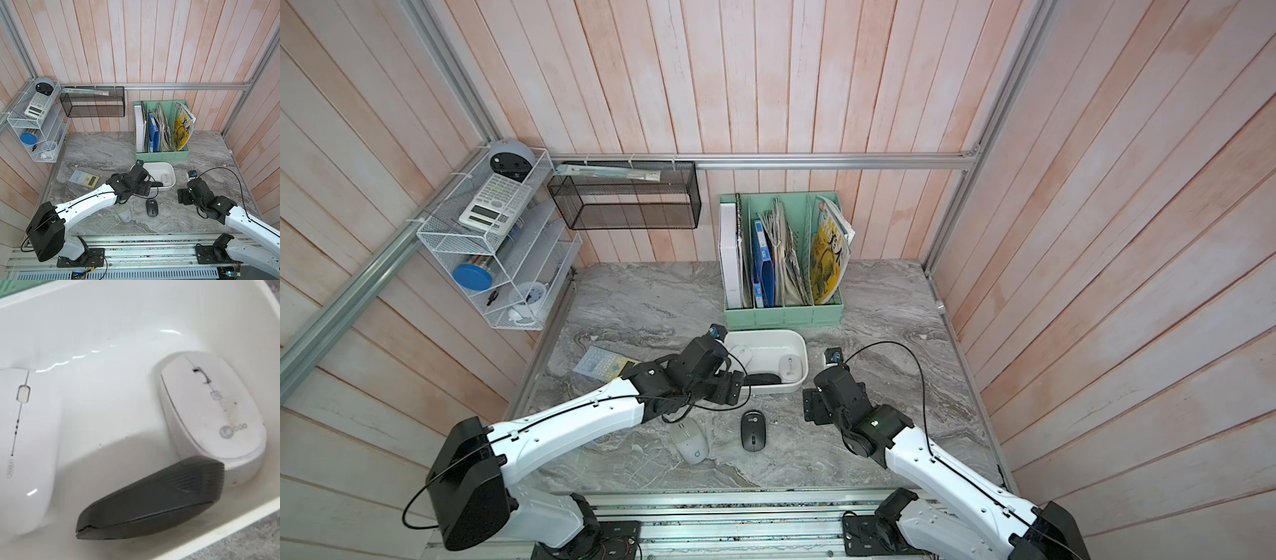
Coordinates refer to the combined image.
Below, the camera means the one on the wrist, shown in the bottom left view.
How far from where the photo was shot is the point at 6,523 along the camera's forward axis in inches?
7.57

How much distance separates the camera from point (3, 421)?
20.3 cm

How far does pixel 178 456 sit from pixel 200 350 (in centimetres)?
8.4

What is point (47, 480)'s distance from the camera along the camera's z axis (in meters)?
0.204

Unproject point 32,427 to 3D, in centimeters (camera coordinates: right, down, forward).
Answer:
(-7.0, 0.5, 21.0)

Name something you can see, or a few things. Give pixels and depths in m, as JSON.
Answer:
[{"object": "glossy mouse", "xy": [11, 452], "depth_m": 0.196}]

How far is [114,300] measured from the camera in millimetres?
236

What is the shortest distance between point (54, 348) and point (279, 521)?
0.672 ft

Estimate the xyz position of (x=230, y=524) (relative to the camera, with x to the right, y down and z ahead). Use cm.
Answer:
(4.6, 5.4, 18.9)

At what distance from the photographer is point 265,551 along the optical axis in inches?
10.27

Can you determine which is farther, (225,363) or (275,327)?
(225,363)

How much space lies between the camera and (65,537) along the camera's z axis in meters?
0.218

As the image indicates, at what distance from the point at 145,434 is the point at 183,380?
1.77 inches

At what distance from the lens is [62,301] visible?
21.2cm

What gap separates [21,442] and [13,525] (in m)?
0.050

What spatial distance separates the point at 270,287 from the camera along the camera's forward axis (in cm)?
34.7

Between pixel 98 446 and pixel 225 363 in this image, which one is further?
pixel 225 363
